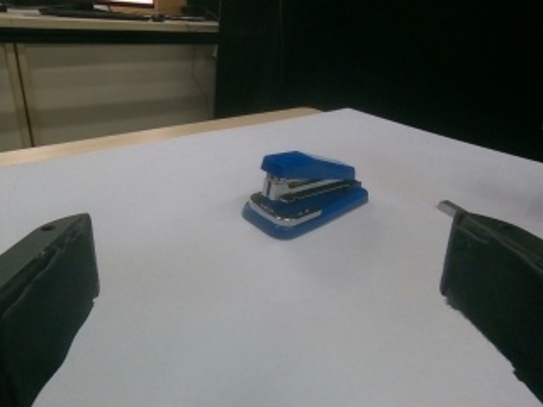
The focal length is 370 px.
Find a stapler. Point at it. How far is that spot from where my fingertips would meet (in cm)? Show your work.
Where the fingertips would meet: pixel (264, 224), depth ≈ 11.2 cm
Stapler: pixel (311, 190), depth ≈ 32.9 cm
Ahead = object depth - fingertip depth = 32.9 - 11.2 = 21.7 cm
Right of the fingertips ≈ 6.3 cm
Down from the fingertips ≈ -1.7 cm
Straight-line distance = √(ahead² + right² + down²) = √(21.7² + 6.3² + (-1.7)²) = 22.7 cm
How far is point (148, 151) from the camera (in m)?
0.444
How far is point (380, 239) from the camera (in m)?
0.313
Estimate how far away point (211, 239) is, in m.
0.292
